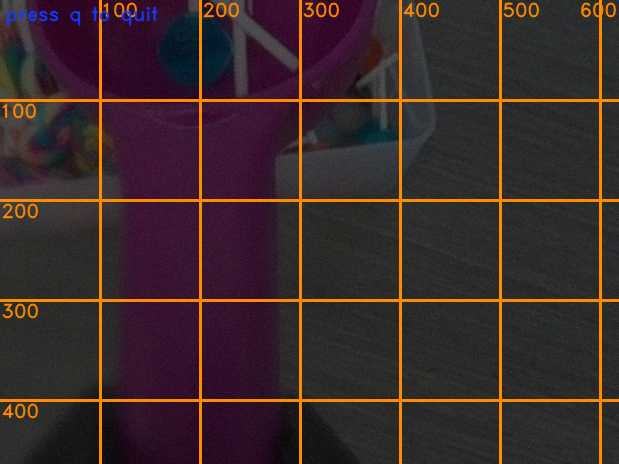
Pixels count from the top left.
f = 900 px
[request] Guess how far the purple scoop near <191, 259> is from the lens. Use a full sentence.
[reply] From the viewpoint of this photo, the purple scoop near <191, 259> is 12.0 centimetres away.
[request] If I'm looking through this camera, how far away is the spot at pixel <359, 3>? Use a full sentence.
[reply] As far as I can tell, the spot at pixel <359, 3> is 14.4 centimetres from the camera.
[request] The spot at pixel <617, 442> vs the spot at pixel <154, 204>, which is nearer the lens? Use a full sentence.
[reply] Between the spot at pixel <154, 204> and the spot at pixel <617, 442>, the nearer to the camera turns out to be the spot at pixel <154, 204>.
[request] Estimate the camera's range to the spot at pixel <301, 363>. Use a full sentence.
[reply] The spot at pixel <301, 363> is at a depth of 32.4 centimetres.
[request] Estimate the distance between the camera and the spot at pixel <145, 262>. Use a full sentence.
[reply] The spot at pixel <145, 262> lies at roughly 12.0 centimetres from the camera.
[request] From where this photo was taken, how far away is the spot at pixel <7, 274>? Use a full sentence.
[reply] The photo places the spot at pixel <7, 274> at a depth of 32.1 centimetres.
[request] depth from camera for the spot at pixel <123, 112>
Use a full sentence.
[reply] The distance between the camera and the spot at pixel <123, 112> comes out to 12.6 centimetres.
